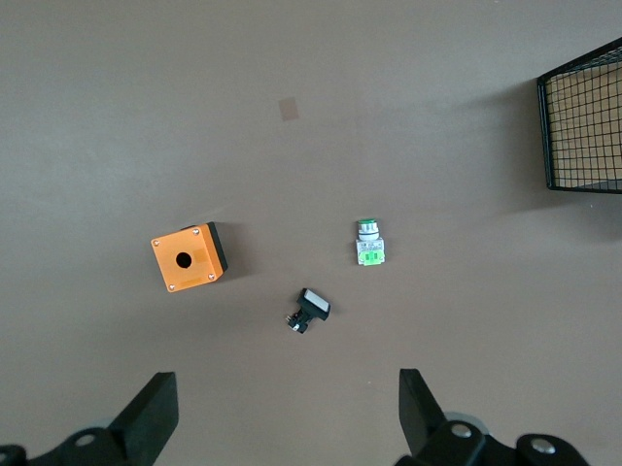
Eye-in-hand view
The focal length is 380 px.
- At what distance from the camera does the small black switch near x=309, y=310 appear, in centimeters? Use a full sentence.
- Measured from the camera, the small black switch near x=309, y=310 is 53.9 cm away.
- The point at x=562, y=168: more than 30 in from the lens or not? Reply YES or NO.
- NO
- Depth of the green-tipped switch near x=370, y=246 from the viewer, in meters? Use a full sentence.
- The z-distance from the camera to the green-tipped switch near x=370, y=246 is 0.529 m.
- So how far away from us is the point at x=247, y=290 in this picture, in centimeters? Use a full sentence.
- The point at x=247, y=290 has a depth from the camera of 57.3 cm.
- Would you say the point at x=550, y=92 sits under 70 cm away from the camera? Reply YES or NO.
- YES
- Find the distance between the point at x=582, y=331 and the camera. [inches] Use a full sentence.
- Relative to the camera, the point at x=582, y=331 sits at a depth of 22.3 in.
